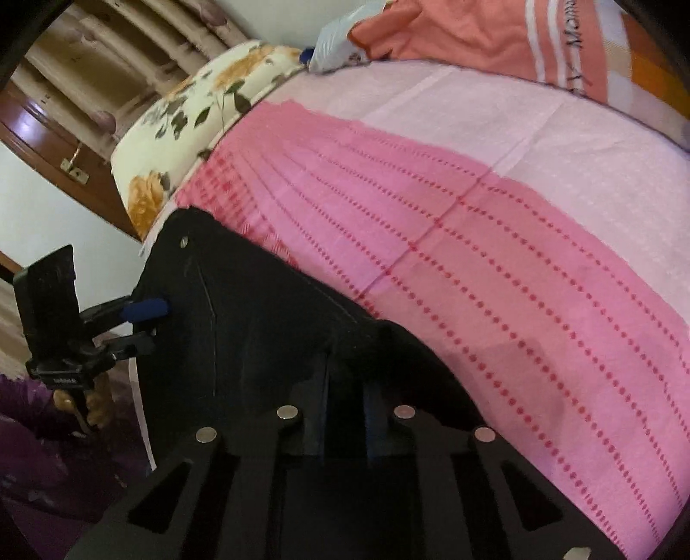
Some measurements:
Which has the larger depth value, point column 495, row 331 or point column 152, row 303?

point column 152, row 303

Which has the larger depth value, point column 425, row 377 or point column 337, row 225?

point column 337, row 225

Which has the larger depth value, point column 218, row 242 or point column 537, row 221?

point column 218, row 242

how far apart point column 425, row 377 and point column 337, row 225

12.2 cm

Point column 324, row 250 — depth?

17.6 cm

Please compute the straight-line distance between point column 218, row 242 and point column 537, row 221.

22.2 cm

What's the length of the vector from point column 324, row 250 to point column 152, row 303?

17.7 cm

